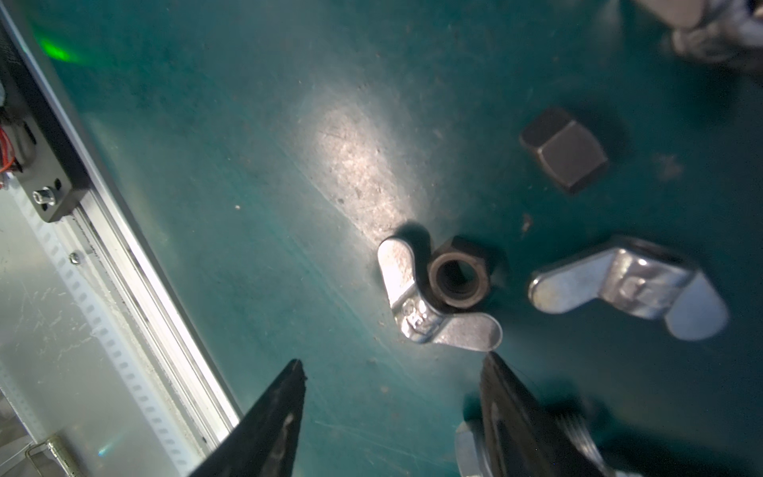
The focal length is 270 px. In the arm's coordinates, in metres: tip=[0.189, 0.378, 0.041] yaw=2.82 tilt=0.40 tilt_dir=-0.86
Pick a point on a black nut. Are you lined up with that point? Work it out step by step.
Black nut: at (462, 290)
Where the gripper would land: (404, 329)
Offset right in the image ~ 0.024 m
Offset up in the image ~ 0.025 m
Image right, in the arm's axes = (cos(yaw), sin(yaw)) = (cos(2.82), sin(2.82)) = (-0.949, 0.316)
Image up, in the arm's axes = (-sin(yaw), cos(yaw)) = (-0.316, -0.949)
Move = offset right * image right + offset up * image up = 0.024 * (-0.949, 0.316) + 0.025 * (-0.316, -0.949) = (-0.031, -0.016) m
New position = tip + move = (0.189, 0.378) + (-0.031, -0.016) = (0.158, 0.362) m
Length of the move = sqrt((-0.031)**2 + (-0.016)**2) = 0.035 m
Lined up (within 0.02 m)? 0.035 >= 0.02, so no
